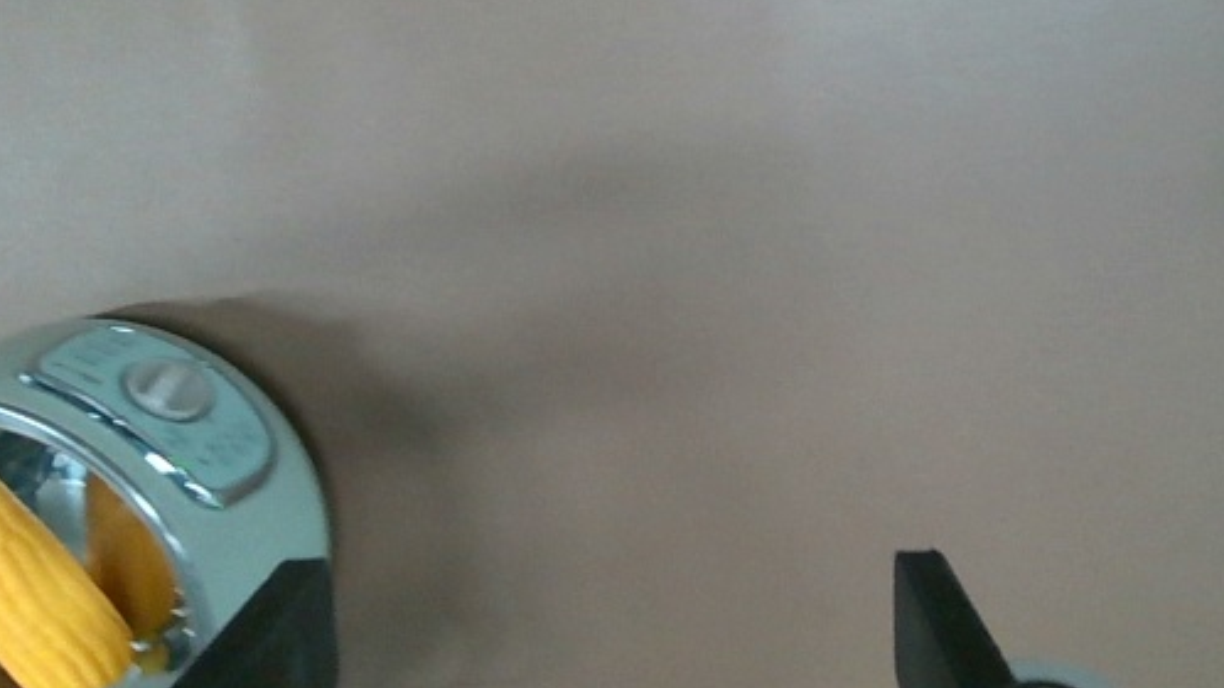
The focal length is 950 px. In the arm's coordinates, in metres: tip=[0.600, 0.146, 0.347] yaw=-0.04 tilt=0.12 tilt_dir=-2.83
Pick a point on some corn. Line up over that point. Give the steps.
Corn: pixel (6, 576)
Going straight down, the gripper lands at: (727, 232)
Error right in the image ≈ -0.326 m
Error up in the image ≈ -0.138 m
Image right, in the arm's axes = (cos(yaw), sin(yaw)) = (cos(-0.04), sin(-0.04)) = (0.999, -0.040)
Image up, in the arm's axes = (-sin(yaw), cos(yaw)) = (0.040, 0.999)
Move = error right * image right + error up * image up = -0.326 * (0.999, -0.040) + (-0.138) * (0.040, 0.999) = (-0.331, -0.125) m
New position = tip + move = (0.600, 0.146) + (-0.331, -0.125) = (0.269, 0.021) m
Distance to move = sqrt((-0.331)^2 + (-0.125)^2) = 0.354 m
Lined up before moving (within 0.02 m)? 0.354 >= 0.02, so no
